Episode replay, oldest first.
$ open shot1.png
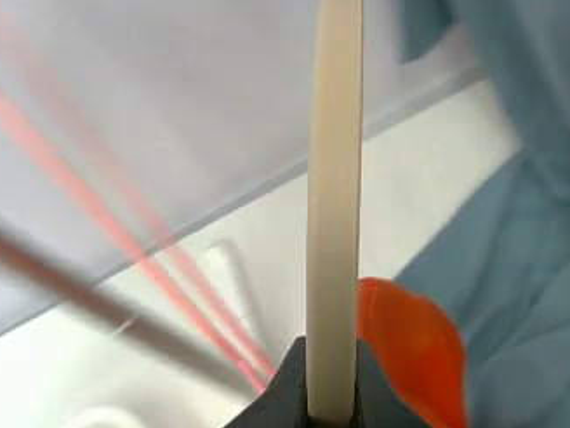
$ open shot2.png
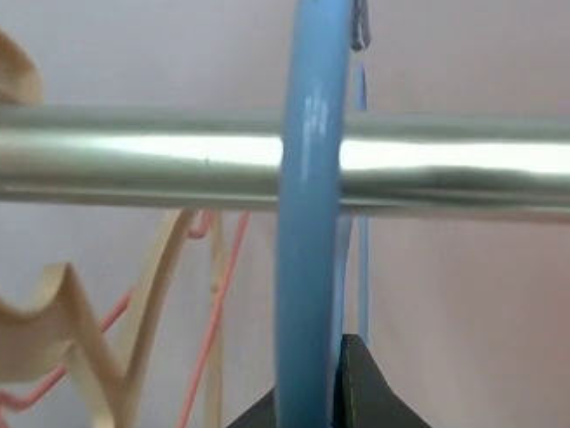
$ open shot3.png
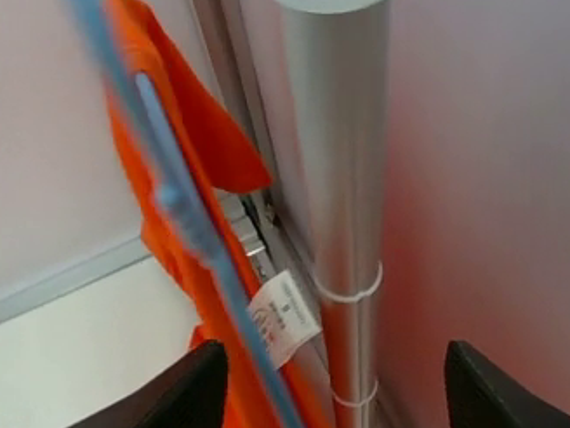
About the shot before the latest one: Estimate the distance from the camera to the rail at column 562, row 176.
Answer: 4.0 inches
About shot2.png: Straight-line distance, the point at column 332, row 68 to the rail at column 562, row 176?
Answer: 2.0 inches
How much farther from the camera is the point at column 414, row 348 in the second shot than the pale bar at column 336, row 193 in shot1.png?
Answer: 18.7 inches
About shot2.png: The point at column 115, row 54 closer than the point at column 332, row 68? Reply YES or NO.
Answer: NO
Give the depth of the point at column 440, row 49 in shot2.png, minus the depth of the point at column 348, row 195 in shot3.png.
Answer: 9.5 inches
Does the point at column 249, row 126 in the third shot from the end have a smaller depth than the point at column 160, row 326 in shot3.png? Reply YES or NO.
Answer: NO
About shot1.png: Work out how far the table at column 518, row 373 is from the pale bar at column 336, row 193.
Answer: 19.9 inches
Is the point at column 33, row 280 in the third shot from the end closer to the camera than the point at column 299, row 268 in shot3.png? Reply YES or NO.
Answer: YES
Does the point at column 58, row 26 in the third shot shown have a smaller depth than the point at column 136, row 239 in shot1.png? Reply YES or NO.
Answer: YES
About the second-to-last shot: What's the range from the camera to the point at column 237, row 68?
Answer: 16.8 inches
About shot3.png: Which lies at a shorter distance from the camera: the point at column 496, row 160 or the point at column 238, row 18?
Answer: the point at column 496, row 160
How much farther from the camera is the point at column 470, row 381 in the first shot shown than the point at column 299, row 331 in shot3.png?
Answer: 13.5 inches
